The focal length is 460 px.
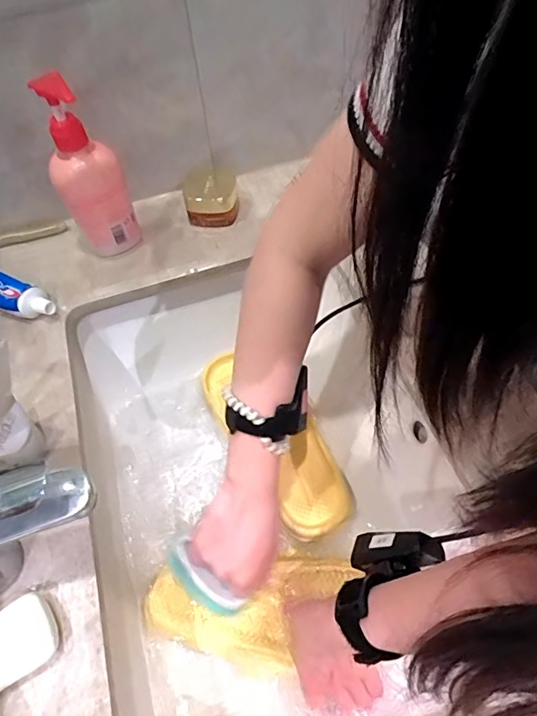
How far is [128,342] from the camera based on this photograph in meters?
0.580

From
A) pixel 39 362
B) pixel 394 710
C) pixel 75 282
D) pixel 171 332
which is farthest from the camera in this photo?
pixel 171 332

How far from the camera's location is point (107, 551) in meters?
0.490

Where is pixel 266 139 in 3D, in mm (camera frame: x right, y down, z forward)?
(-3, -275, 571)

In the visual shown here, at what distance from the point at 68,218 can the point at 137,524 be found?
0.400 metres

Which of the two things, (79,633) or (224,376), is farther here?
(224,376)

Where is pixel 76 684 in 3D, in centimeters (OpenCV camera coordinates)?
(-13.4, 22.8, 31.8)

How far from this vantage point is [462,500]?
32.9 cm

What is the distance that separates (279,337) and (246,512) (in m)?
0.175

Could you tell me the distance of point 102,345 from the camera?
0.566m

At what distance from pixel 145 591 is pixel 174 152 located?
1.626ft

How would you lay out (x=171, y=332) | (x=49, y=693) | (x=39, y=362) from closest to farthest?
(x=49, y=693) < (x=39, y=362) < (x=171, y=332)

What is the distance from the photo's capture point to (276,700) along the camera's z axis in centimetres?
43.4

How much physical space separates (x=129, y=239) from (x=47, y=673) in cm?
42.2

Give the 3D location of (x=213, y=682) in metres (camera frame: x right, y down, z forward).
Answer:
(-0.054, 0.318, 0.446)

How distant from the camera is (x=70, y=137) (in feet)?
1.500

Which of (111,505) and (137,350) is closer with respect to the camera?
(111,505)

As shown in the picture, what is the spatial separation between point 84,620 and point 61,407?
190 millimetres

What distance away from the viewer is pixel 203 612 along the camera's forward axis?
46.1 cm

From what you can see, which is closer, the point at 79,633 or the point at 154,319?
the point at 79,633

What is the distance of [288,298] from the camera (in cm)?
33.6

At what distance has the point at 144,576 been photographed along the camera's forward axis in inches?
19.02

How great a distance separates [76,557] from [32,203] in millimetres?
438
